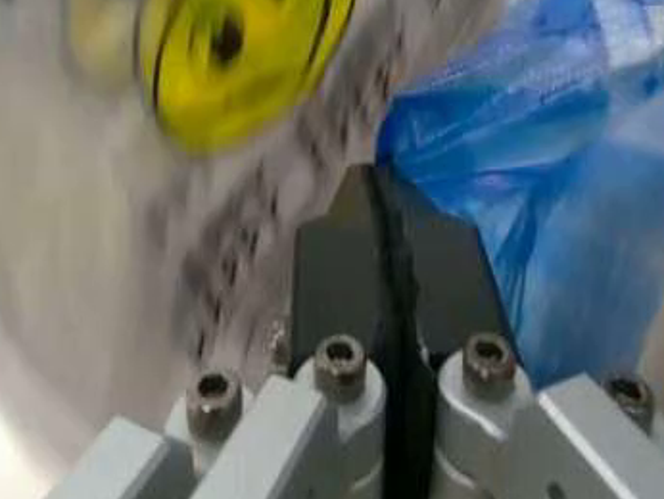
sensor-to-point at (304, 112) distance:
266 millimeters
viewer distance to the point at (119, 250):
238 millimeters
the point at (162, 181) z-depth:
253 millimeters
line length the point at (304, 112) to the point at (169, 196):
63 millimeters
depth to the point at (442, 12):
281 millimeters
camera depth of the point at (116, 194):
241 millimeters
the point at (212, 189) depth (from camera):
264 millimeters
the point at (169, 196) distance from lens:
257 millimeters
